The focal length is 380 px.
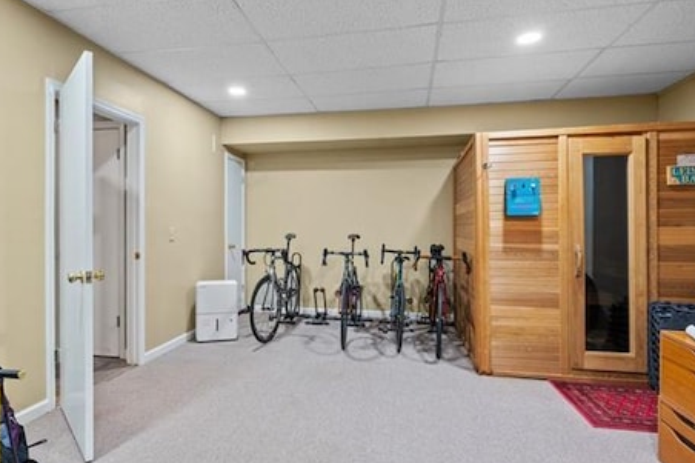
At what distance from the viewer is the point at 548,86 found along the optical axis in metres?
3.85

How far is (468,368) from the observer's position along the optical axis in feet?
10.9

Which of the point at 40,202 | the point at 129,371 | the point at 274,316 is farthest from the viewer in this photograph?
the point at 274,316

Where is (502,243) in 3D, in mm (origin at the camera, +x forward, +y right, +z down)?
(3148, 1204, 103)

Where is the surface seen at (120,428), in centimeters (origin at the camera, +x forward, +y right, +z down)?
(211, -135, 116)

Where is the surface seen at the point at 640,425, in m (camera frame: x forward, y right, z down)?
(2.41, 1.73, 1.16)

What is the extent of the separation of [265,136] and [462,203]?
2.43 m

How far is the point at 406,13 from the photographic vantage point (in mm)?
2456

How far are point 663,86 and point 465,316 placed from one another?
114 inches

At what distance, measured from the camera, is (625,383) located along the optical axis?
303 centimetres

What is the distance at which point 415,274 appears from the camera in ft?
16.5

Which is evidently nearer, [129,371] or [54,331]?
[54,331]

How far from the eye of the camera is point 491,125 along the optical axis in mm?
4347

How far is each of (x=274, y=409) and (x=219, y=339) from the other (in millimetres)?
1715

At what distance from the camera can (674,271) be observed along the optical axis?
300 centimetres

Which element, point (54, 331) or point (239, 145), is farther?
point (239, 145)

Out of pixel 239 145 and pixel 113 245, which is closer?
pixel 113 245

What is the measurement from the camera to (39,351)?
2.21 meters

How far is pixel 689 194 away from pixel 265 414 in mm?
3356

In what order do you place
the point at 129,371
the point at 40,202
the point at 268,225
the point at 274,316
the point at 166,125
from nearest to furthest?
the point at 40,202 < the point at 129,371 < the point at 166,125 < the point at 274,316 < the point at 268,225

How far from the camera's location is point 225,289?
3.95m

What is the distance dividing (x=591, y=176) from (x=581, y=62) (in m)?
0.98

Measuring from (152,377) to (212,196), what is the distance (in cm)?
218
